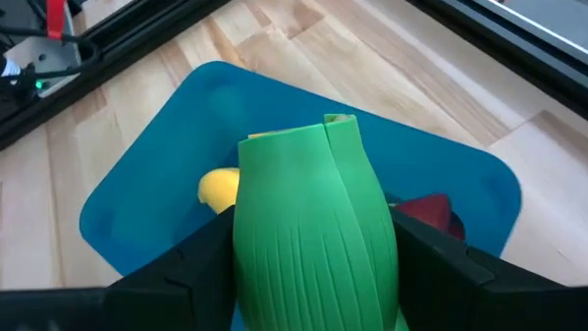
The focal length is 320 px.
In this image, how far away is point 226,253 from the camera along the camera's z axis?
0.08 metres

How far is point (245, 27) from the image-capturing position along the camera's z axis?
31.2 cm

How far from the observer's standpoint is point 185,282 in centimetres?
6.0

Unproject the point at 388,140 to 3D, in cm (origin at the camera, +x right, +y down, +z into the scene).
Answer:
(4.6, -1.2, 15.7)

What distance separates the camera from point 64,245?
25.1cm

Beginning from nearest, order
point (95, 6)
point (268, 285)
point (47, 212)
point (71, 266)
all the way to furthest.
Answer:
1. point (268, 285)
2. point (71, 266)
3. point (47, 212)
4. point (95, 6)

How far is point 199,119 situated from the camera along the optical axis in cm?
21.6

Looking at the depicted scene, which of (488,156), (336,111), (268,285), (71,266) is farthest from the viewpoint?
(71,266)

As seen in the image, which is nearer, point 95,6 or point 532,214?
point 532,214

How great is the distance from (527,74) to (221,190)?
0.21 meters

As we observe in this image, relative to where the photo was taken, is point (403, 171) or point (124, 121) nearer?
point (403, 171)

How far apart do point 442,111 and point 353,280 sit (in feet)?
0.58

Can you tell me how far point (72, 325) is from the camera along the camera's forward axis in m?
0.03

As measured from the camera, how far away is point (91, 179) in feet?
0.91

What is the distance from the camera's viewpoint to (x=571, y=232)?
0.542 feet

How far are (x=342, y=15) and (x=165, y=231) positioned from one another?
230 millimetres

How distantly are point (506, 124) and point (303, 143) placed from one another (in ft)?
0.58

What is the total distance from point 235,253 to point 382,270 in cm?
3.8

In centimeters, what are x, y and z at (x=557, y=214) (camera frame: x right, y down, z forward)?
(14.0, 2.6, 17.1)

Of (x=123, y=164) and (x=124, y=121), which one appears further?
(x=124, y=121)

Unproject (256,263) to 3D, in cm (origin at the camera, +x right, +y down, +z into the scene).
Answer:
(-0.9, 2.4, 8.0)

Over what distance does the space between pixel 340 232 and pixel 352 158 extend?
0.02m

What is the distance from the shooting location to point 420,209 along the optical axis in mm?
156
